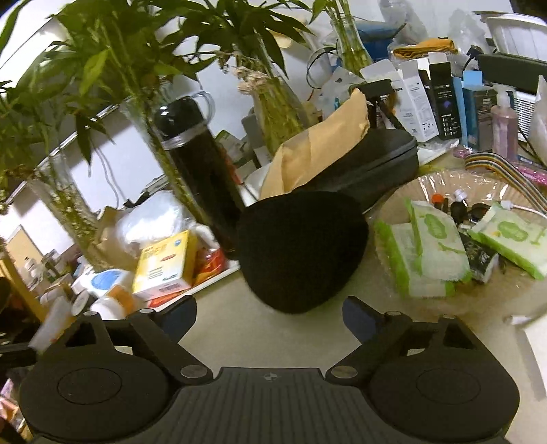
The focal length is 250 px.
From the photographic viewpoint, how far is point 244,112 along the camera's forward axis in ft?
2.837

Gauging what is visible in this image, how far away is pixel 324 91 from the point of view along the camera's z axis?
519 millimetres

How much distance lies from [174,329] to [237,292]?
0.214 meters

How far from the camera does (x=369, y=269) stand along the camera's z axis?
0.272 metres

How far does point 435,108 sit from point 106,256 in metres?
0.692

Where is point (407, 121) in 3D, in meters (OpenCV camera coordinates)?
(0.265, -0.227, 0.412)

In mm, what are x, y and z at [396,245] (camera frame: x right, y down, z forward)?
(129, 8, 241)

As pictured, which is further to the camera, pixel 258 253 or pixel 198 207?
pixel 198 207

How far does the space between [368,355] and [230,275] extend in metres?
0.303

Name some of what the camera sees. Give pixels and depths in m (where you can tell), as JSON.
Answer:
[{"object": "clear dish", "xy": [513, 290]}, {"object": "brown envelope", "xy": [318, 150], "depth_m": 0.306}, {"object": "dark case", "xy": [383, 161], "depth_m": 0.303}, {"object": "black soft cap", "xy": [301, 249], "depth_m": 0.231}]

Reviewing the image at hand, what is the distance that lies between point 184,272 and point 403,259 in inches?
11.09

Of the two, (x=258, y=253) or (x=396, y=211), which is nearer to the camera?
(x=258, y=253)

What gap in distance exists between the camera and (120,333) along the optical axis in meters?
0.070

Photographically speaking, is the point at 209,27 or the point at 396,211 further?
the point at 209,27

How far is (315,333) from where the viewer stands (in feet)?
0.783

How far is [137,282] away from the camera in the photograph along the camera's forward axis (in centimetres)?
37.0

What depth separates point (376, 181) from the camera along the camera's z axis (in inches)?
12.19

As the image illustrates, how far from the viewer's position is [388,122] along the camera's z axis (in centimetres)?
43.5
